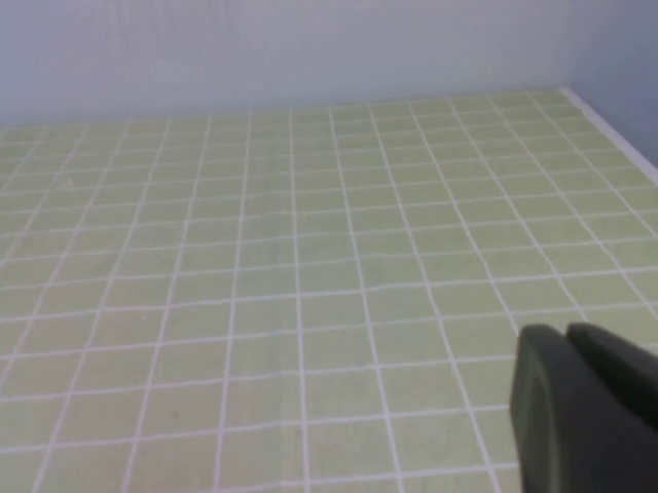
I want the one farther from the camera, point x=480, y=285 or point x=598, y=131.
point x=598, y=131
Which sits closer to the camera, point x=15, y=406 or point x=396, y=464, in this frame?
point x=396, y=464
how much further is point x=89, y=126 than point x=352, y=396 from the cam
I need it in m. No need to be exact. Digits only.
0.37
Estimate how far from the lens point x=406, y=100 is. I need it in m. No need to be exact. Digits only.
0.77
